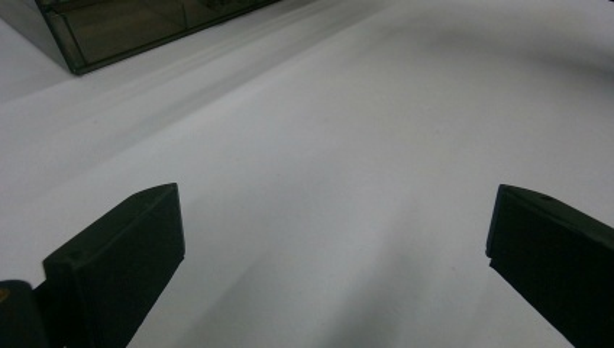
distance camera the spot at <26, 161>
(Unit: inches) around 5.7 in
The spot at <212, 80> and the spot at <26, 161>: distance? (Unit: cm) around 10.6 cm
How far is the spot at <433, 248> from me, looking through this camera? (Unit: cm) around 14.2 cm
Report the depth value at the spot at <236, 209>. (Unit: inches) around 5.6 in
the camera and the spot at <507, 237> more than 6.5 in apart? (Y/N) N
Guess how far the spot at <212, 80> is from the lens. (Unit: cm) around 20.3 cm
